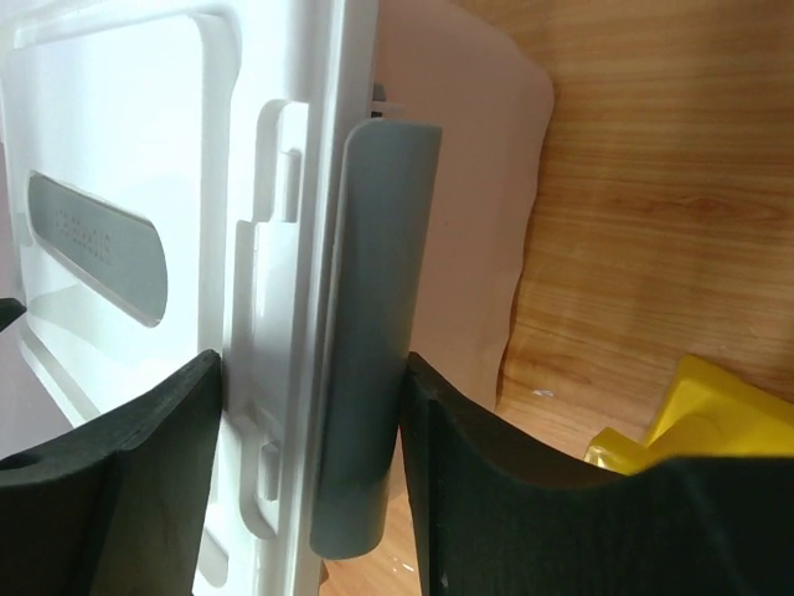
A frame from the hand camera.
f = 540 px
- Hey, is the hand aimed at the lid at 181,104 to within about 3.2cm?
- no
- How far must you still advance to be level with the lid at 181,104?
- 4.4cm
